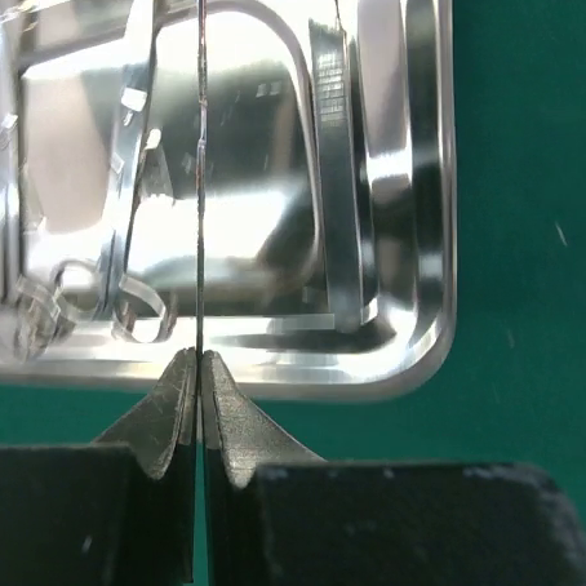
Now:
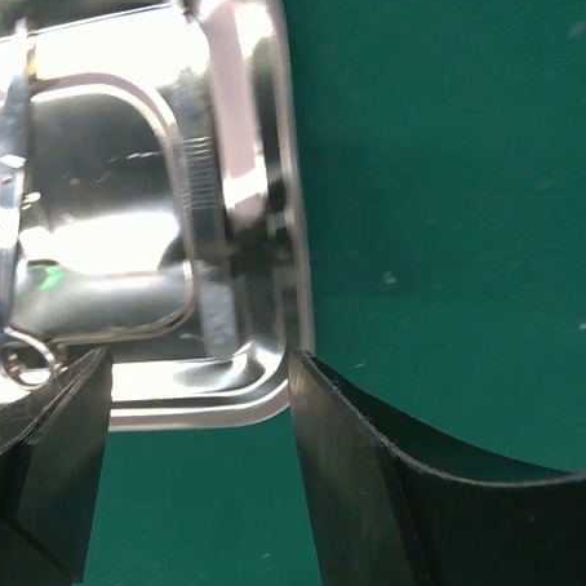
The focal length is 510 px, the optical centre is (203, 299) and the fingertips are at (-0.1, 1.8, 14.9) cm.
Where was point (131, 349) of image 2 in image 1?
[246, 308]
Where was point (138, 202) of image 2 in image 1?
[265, 151]
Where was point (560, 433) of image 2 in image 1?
out of view
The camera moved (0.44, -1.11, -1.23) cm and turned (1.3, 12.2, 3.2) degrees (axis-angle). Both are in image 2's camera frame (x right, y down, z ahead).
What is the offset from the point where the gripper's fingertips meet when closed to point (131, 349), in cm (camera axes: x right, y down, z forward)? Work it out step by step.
In image 1: (246, 308)
Lens distortion: small
Corrected for the turn = (246, 308) rotated by (-1.3, -12.2, -3.2) degrees = (138, 320)
Disparity in y = 320 - 349 = -29 px
Pixels from centre = 320 - 299 = 21 px
Depth = (focal length * move down - pixels from centre * move ahead) / disparity = (510 * (-1.11) - 21 * (-1.23)) / (-29) = (-566.1 - (-25.83)) / (-29) = -540.27 / (-29) = 18.6 cm
Right of the camera = (x - centre x) * depth / focal length = (131 - 203) * 18.6 / 510 = -2.6 cm
Down from the camera = (y - centre y) * depth / focal length = (349 - 299) * 18.6 / 510 = 1.8 cm
Offset = (right, down, depth) - fingertips = (-2.6, 1.8, 18.6) - (-0.1, 1.8, 14.9) = (-2.5, 0.0, 3.7) cm
Between the fingers? no
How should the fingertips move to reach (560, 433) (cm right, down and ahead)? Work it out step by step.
In image 1: out of view, so can't triangulate
Depth by eye ~ 18.4 cm
Right of the camera ~ 13.1 cm
Down from the camera ~ 4.9 cm
Offset = (right, down, depth) - fingertips = (13.1, 4.9, 18.4) - (-0.1, 1.8, 14.9) = (13.2, 3.1, 3.5) cm
Between the fingers? no
